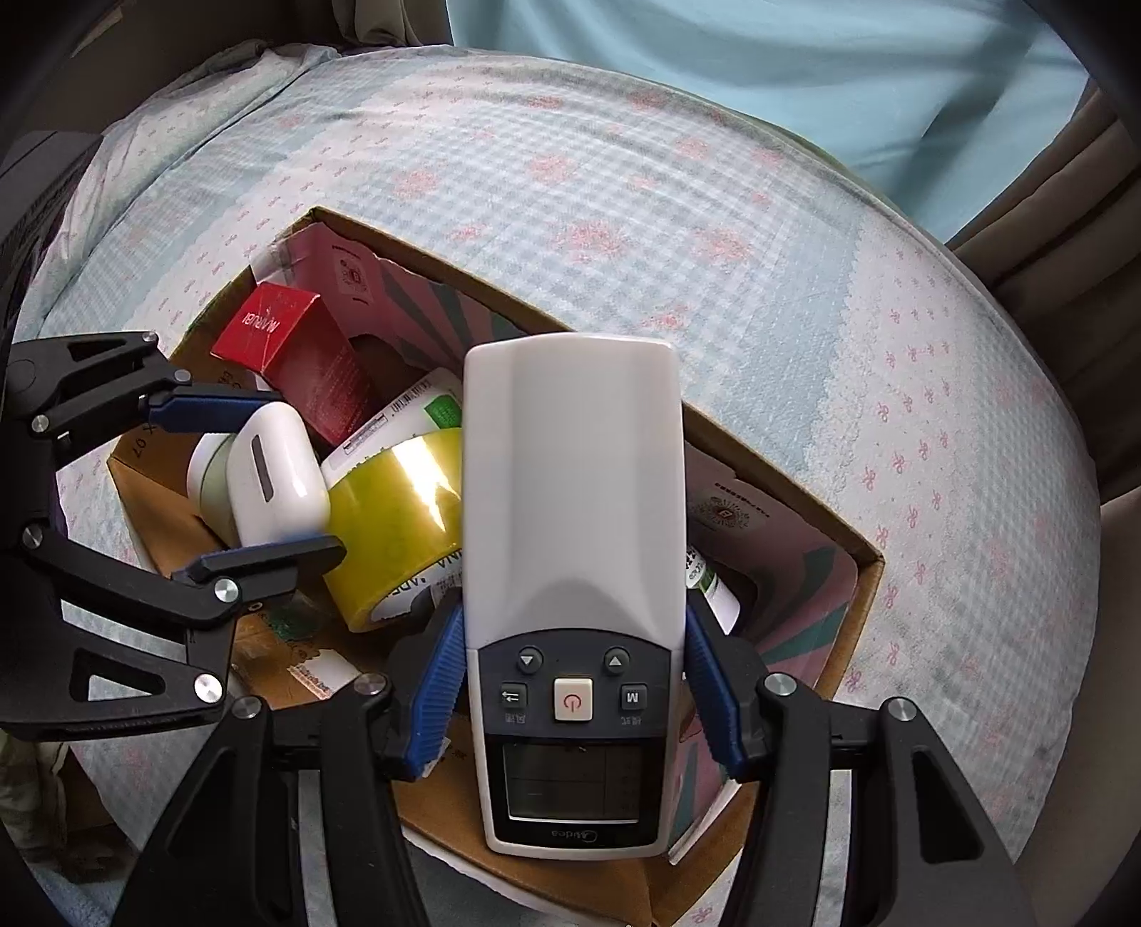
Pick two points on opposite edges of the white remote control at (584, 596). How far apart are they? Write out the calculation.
Physical size ≈ 5.5 cm
Edge pixels: (463, 596), (684, 596)
Apparent size = 684 - 463 = 221 px
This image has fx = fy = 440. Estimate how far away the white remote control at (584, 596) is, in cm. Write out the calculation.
Depth = focal length * physical size / apparent size = 440 * 5.5 / 221 = 11.0 cm
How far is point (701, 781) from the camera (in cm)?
14.4
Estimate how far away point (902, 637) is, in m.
0.222
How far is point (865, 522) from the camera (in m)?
0.241
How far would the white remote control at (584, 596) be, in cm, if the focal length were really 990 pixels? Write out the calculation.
Depth = focal length * physical size / apparent size = 990 * 5.5 / 221 = 24.6 cm
